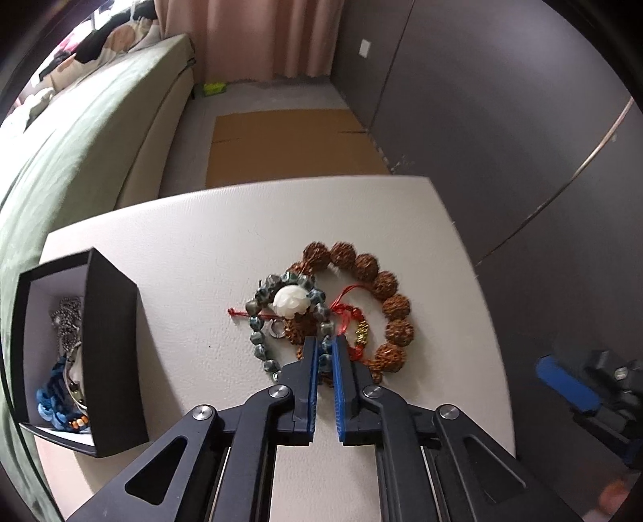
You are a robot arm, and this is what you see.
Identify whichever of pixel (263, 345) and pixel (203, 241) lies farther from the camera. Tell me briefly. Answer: Of pixel (263, 345) and pixel (203, 241), the more distant from the viewpoint is pixel (203, 241).
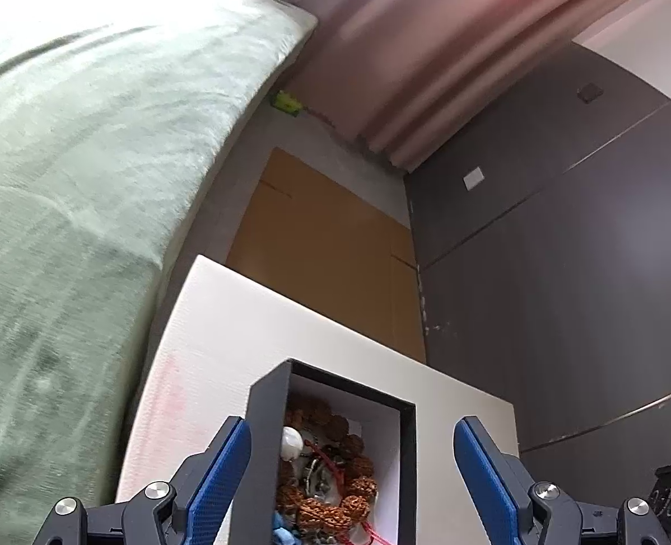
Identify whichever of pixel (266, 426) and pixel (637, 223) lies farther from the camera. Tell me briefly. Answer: Of pixel (266, 426) and pixel (637, 223), the more distant from the viewpoint is pixel (637, 223).
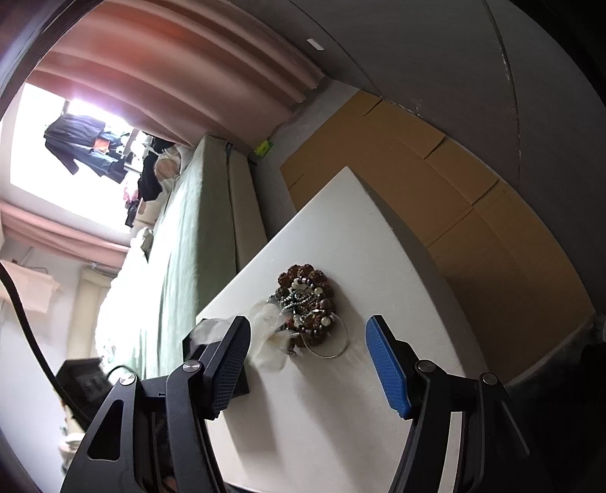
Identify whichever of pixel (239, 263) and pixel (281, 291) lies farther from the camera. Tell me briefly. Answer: Of pixel (239, 263) and pixel (281, 291), the more distant from the viewpoint is pixel (239, 263).
